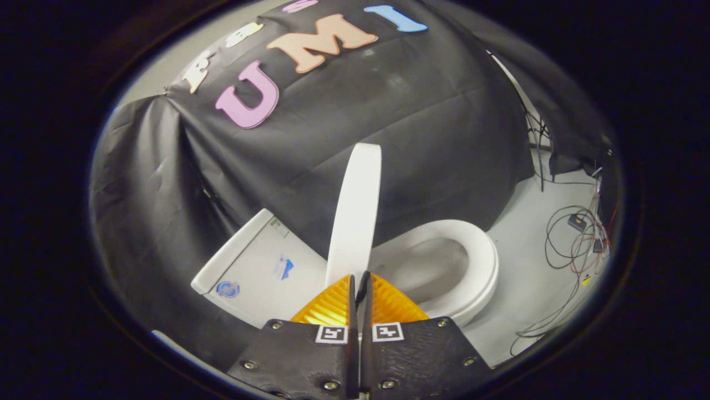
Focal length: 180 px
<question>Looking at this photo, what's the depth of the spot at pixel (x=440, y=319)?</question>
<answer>That's 6.8 centimeters.</answer>
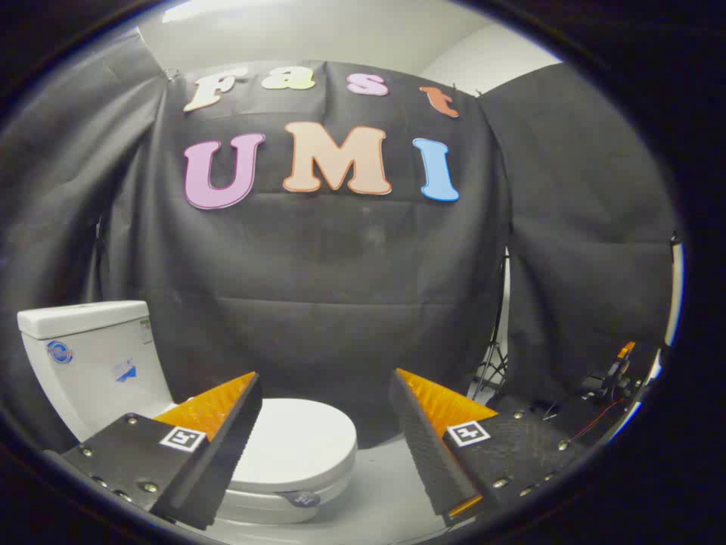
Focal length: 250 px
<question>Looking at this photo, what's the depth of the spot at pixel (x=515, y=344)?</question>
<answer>That's 93.3 centimeters.</answer>
